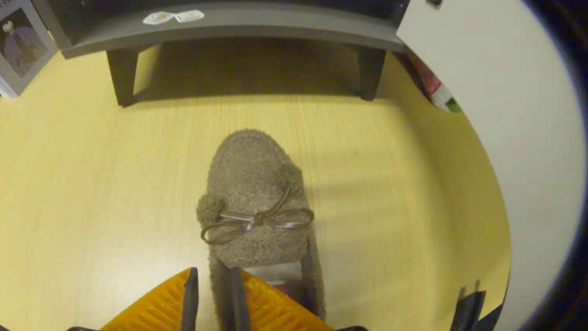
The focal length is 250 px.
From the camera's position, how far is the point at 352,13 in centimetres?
24.2

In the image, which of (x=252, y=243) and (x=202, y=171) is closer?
(x=252, y=243)

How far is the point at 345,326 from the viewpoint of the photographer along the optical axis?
7.22 inches

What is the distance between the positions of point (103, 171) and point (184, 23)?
18.6 centimetres

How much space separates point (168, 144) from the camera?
23.8cm

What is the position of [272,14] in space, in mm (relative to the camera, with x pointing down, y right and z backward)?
(-163, -9, -199)

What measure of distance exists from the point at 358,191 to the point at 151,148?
0.724 ft

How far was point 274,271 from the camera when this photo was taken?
144 mm

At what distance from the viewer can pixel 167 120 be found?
0.826ft

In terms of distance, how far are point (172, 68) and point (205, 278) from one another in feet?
0.985

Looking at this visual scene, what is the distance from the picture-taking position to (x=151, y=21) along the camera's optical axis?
168 millimetres

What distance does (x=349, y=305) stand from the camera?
195mm

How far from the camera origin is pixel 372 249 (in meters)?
0.227

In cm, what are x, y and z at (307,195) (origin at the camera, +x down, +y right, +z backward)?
(3.2, 1.3, -24.2)

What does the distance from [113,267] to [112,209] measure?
65 millimetres

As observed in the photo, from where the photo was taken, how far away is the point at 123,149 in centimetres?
22.2

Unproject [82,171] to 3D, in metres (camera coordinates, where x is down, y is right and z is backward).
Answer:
(0.005, -0.219, -0.198)

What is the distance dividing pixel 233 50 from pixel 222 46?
2.1cm

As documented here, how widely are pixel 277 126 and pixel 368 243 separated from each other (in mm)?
169

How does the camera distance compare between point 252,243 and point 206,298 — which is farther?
point 206,298

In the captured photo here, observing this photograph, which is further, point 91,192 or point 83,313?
point 91,192
